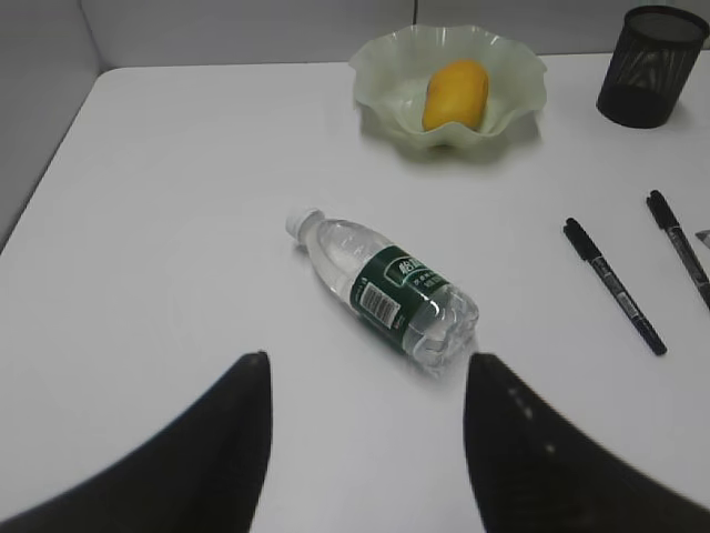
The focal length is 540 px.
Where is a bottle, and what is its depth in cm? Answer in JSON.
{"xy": [383, 283], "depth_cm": 38.6}
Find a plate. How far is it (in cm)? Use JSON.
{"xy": [378, 67], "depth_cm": 62.0}
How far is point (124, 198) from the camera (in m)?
0.526
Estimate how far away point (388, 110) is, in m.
0.567
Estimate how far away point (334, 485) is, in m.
0.341
